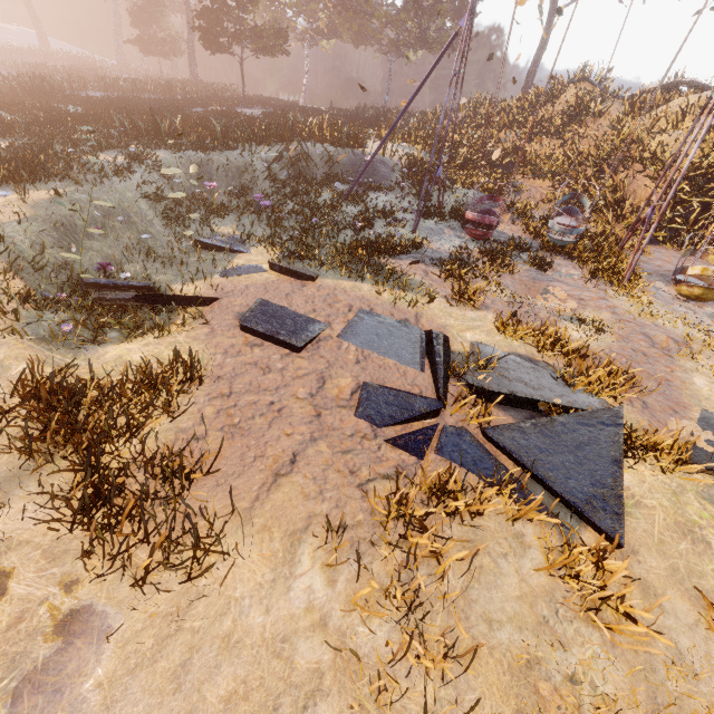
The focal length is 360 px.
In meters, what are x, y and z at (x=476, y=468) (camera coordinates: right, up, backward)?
(1.52, -1.40, -4.51)

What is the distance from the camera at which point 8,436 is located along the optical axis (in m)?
3.79

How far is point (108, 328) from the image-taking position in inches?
233

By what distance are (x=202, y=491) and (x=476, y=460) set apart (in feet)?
10.8

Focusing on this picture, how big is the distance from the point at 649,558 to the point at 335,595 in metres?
3.44

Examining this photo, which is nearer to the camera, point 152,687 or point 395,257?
point 152,687

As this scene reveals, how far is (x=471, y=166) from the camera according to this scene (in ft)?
61.2

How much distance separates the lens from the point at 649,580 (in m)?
3.66

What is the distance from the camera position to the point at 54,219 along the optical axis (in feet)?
24.7

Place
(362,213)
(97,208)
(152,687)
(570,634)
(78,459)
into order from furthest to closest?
1. (362,213)
2. (97,208)
3. (78,459)
4. (570,634)
5. (152,687)

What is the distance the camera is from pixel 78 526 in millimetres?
3217

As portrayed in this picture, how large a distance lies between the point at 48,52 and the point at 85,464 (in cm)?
7362

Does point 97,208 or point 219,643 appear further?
point 97,208

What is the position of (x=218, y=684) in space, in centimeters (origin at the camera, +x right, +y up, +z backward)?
(-98, -231, -252)

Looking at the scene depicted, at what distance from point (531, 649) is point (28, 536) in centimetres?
440

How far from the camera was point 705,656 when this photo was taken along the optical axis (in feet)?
10.3

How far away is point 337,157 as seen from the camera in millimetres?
16875

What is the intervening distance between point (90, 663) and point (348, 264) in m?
7.87

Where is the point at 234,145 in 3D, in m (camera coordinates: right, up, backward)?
(-4.91, 8.49, -14.34)

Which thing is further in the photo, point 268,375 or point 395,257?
point 395,257

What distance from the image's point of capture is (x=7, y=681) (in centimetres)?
241

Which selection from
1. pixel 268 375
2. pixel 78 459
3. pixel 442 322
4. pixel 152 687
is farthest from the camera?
pixel 442 322

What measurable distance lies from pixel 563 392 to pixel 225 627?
5.42 m
